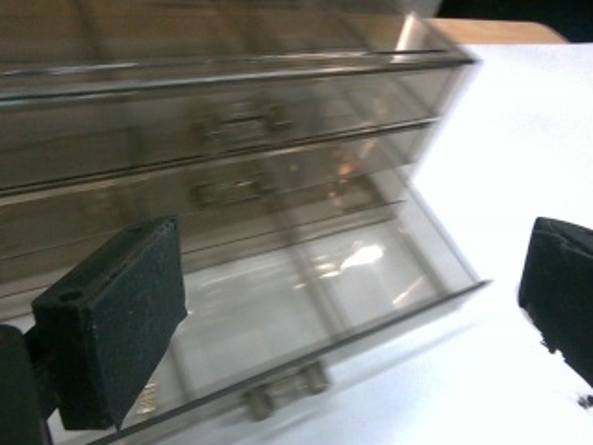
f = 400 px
more distant of the spot at (x=26, y=405) / the bottom drawer at (x=312, y=306) ... The bottom drawer at (x=312, y=306)
